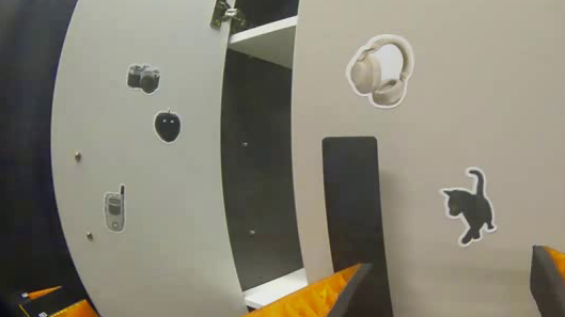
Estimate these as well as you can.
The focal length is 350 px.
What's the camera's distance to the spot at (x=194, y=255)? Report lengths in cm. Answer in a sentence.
Seen from the camera, the spot at (x=194, y=255) lies at a depth of 48.4cm.
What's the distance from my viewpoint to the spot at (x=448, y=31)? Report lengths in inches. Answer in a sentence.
The spot at (x=448, y=31) is at a depth of 9.0in.
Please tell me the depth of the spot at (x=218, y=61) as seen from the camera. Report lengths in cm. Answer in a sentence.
From where the picture was taken, the spot at (x=218, y=61) is about 52.0cm away.
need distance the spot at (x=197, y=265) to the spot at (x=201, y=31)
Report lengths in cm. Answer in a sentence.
The estimated distance from the spot at (x=201, y=31) to the spot at (x=197, y=265) is 37.8cm.
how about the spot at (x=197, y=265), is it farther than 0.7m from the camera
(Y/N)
N.
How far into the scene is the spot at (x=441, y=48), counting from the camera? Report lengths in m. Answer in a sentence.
The camera sees the spot at (x=441, y=48) at a depth of 0.231m.
